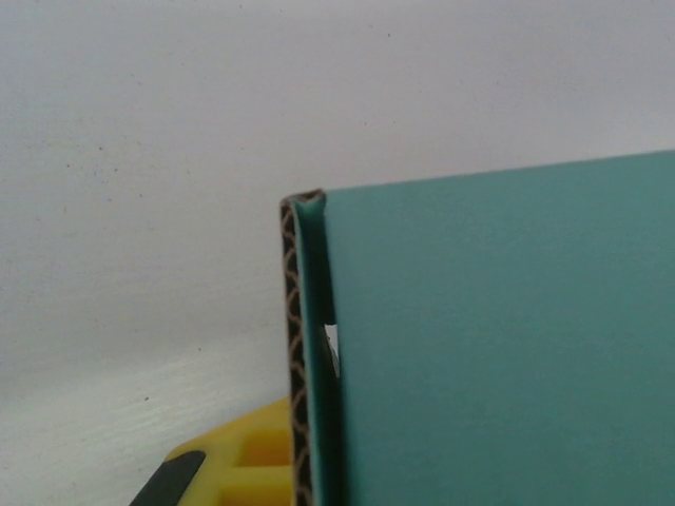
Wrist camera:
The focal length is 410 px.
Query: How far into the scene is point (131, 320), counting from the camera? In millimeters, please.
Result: 148 millimeters
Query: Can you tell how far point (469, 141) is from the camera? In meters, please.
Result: 0.238 meters
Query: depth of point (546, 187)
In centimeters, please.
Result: 6.3 centimeters
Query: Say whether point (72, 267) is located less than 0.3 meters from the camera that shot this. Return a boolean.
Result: True
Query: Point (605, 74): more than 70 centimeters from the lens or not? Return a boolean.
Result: False
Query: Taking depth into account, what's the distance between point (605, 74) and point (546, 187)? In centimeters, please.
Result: 33.5 centimeters
